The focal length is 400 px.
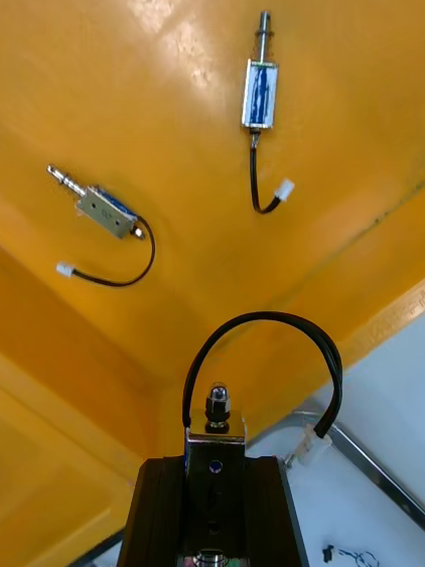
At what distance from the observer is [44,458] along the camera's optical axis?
0.945ft

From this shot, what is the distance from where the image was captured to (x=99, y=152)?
212 mm

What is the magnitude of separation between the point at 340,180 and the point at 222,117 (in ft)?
0.247

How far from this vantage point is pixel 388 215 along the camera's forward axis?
23.2 centimetres

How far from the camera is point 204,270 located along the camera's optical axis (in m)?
0.240

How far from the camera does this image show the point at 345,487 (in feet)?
1.017

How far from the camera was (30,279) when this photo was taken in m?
0.233

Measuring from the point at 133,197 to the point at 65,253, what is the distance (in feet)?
0.173

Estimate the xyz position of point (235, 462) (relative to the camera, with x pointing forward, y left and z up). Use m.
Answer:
(0.094, -0.005, -0.043)

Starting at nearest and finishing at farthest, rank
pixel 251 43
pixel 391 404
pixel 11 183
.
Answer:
pixel 251 43 → pixel 11 183 → pixel 391 404

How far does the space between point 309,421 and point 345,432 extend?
59 mm

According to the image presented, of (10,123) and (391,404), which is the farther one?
(391,404)

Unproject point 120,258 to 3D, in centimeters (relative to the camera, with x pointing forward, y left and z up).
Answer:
(23.4, 5.4, 1.5)

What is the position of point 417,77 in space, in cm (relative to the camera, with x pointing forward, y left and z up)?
(20.4, -10.7, 10.8)

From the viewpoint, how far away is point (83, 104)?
0.203 metres

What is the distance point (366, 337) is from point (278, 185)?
95 mm

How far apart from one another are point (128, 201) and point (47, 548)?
0.213 meters

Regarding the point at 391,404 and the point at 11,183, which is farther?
the point at 391,404

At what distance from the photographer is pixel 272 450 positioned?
0.958ft

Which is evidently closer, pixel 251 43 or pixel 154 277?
pixel 251 43

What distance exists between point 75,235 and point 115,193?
3.4 centimetres

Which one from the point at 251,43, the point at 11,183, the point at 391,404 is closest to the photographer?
the point at 251,43

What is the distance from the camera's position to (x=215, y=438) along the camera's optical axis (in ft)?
0.313
